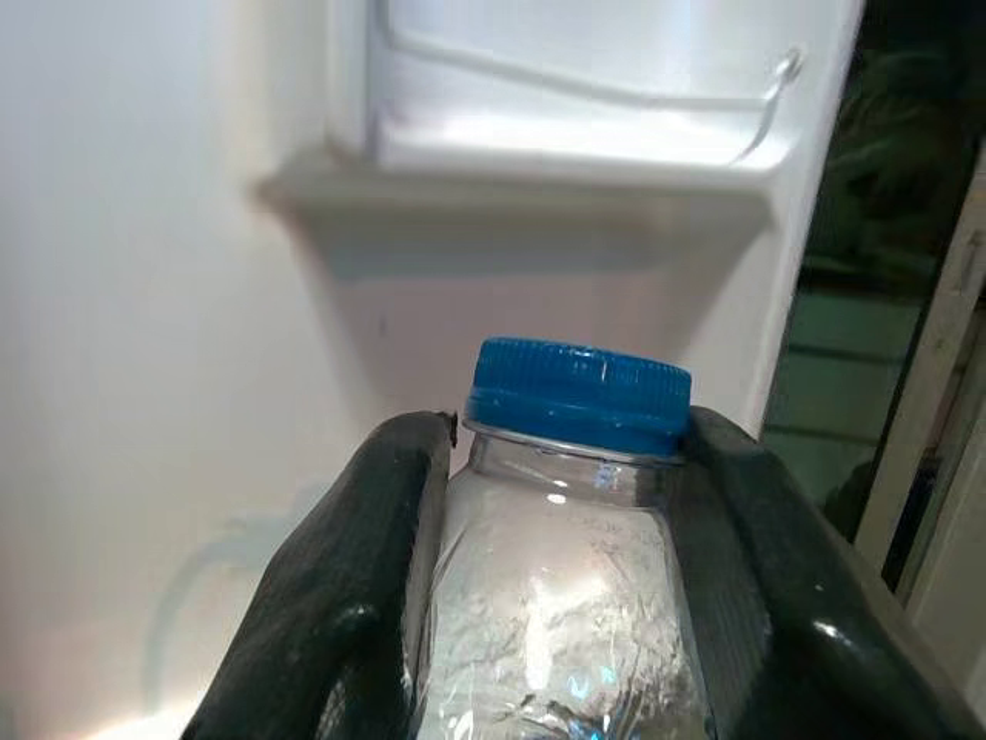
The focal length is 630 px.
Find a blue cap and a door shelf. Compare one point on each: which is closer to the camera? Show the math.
Blue cap: at (580, 393), depth ≈ 8.2 cm
Door shelf: at (524, 162), depth ≈ 19.5 cm
Comparison: 8.2 < 19.5
Closer: blue cap
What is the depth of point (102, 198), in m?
0.183
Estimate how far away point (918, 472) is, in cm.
102.1
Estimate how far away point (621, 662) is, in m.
0.077
